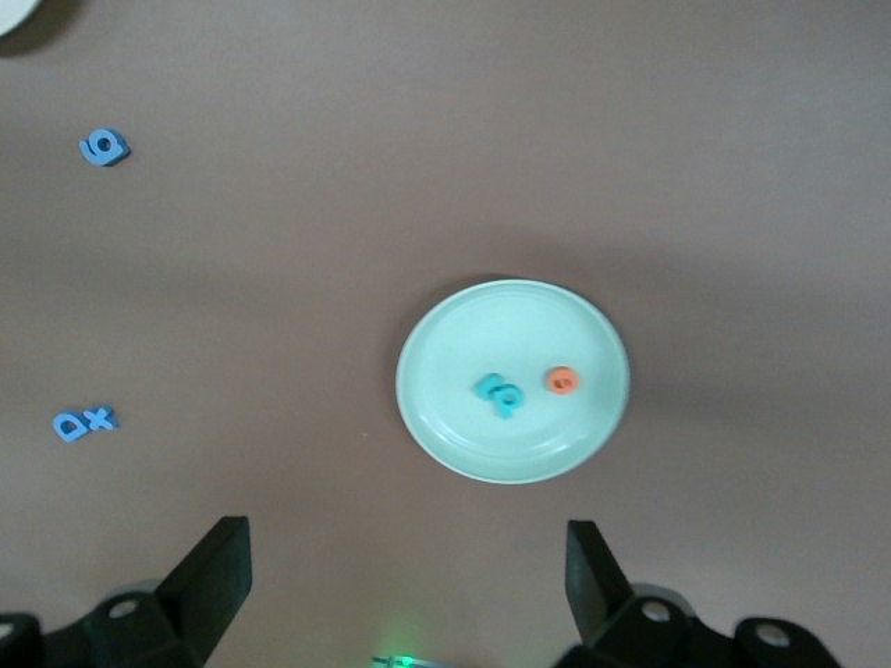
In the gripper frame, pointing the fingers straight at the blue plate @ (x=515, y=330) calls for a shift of 7.2cm to the right and 2.9cm up.
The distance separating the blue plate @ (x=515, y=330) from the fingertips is 32.0cm.
